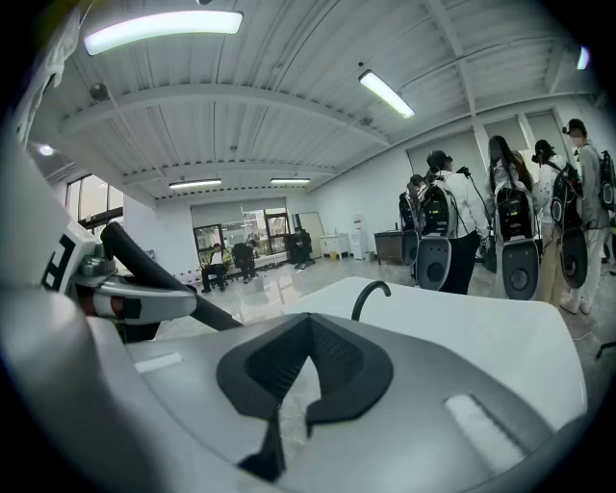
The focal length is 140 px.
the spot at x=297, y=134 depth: 2264mm.
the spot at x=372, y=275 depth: 2577mm.
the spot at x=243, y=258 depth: 3554mm.
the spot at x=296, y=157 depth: 3093mm.
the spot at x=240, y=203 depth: 4425mm.
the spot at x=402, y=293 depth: 830mm.
